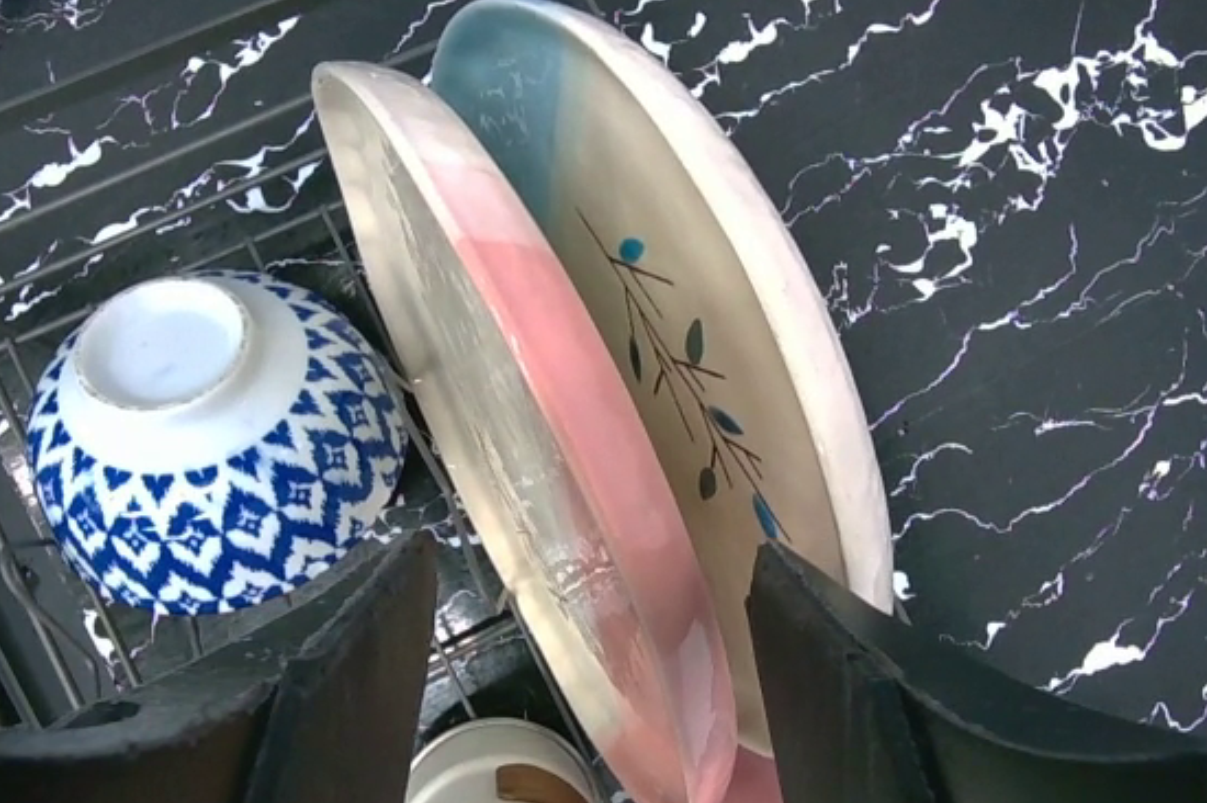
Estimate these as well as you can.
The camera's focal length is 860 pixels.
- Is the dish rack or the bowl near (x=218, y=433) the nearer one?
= bowl
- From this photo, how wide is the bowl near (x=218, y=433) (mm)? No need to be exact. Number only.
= 101
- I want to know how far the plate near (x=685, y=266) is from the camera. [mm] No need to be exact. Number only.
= 169
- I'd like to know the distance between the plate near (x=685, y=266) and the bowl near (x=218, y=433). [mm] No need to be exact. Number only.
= 138
